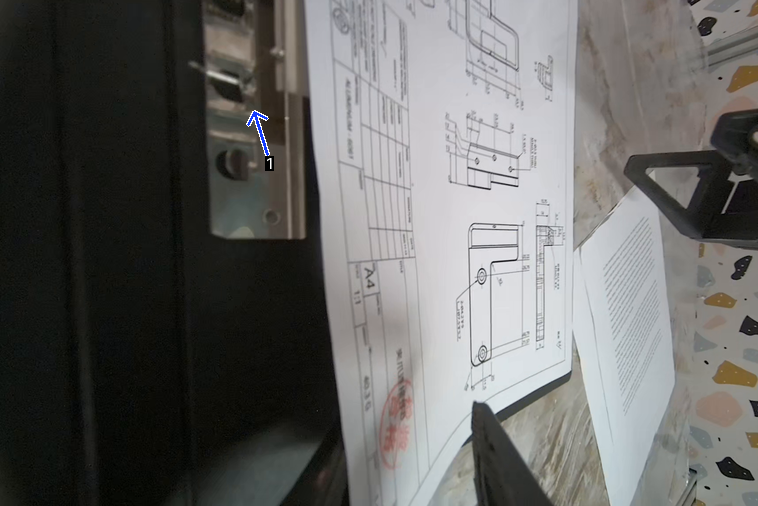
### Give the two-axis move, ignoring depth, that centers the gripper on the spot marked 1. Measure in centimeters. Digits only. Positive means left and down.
[4.7, -8.3]

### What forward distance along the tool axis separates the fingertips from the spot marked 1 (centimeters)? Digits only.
3.6

